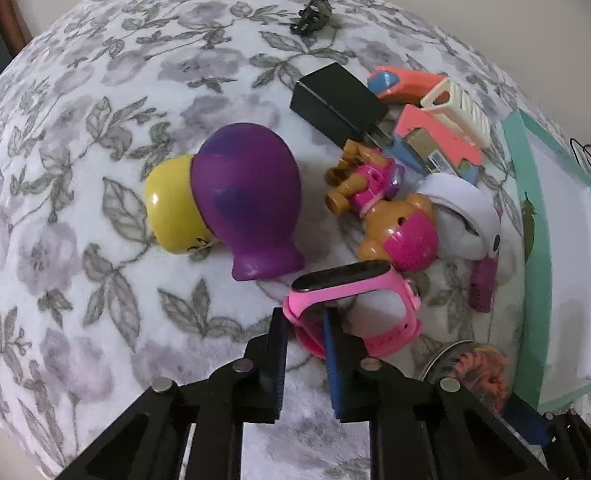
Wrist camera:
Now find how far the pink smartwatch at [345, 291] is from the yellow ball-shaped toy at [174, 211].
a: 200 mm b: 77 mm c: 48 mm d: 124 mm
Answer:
b
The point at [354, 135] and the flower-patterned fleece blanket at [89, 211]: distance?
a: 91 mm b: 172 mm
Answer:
b
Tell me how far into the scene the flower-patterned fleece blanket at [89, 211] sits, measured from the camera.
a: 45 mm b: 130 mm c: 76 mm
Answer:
b
